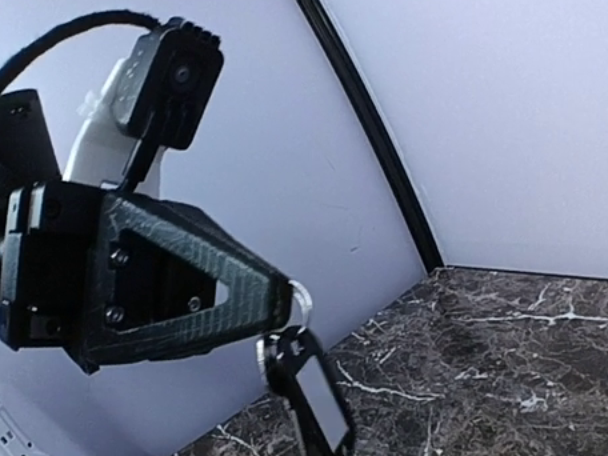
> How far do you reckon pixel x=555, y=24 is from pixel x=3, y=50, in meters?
Just about 0.801 meters.
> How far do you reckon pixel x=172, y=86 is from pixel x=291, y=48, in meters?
Just about 0.704 meters.
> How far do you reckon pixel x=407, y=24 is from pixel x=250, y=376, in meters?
Just about 0.647 meters.
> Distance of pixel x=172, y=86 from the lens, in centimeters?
Estimated at 17.7 centimeters.
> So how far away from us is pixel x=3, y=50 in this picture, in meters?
It's roughly 0.587 meters from the lens.
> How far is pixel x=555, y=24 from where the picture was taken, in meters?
0.481 meters.
